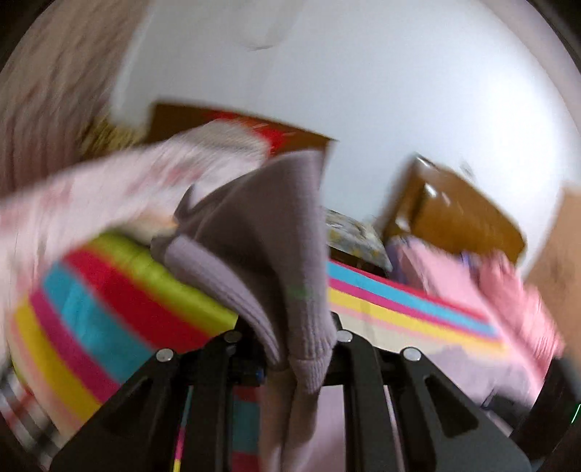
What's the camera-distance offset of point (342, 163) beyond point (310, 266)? 56.8 inches
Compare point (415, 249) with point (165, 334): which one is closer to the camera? Point (165, 334)
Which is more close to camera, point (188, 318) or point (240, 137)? Point (188, 318)
